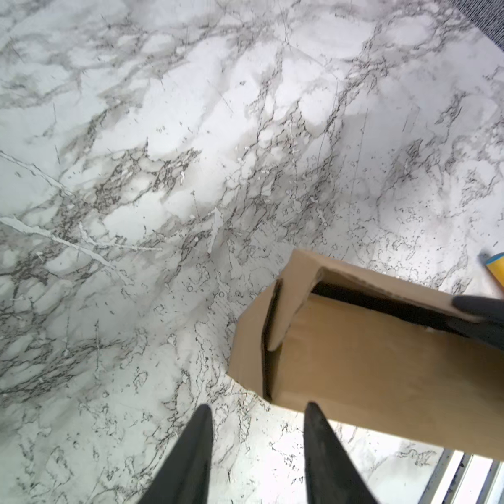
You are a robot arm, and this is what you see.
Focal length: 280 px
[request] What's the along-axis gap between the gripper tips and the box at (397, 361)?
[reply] 3.3 cm.
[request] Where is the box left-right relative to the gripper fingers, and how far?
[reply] Right 6.5 cm.
